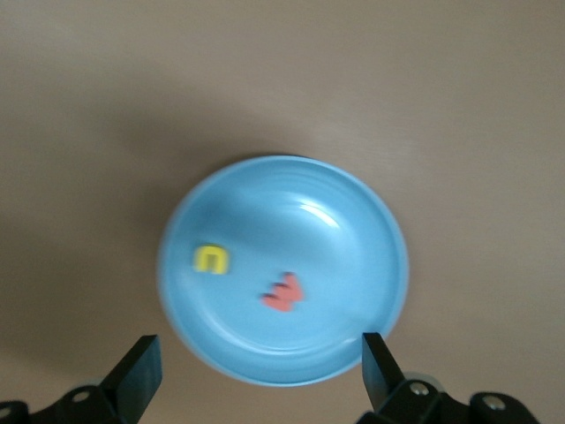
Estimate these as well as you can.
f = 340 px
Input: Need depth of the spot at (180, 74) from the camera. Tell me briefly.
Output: The spot at (180, 74) sits about 0.266 m away.
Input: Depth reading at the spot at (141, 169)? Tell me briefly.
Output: I'd say 0.280 m.
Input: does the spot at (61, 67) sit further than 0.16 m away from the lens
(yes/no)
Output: yes
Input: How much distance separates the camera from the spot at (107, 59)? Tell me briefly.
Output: It's roughly 0.263 m from the lens.
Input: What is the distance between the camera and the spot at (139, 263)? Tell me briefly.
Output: The depth is 0.296 m.
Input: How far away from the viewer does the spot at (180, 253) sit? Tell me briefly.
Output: I'd estimate 0.278 m.
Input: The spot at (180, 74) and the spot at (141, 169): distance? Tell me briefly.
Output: I'd say 0.082 m.
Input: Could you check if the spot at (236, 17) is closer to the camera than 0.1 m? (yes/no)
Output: no
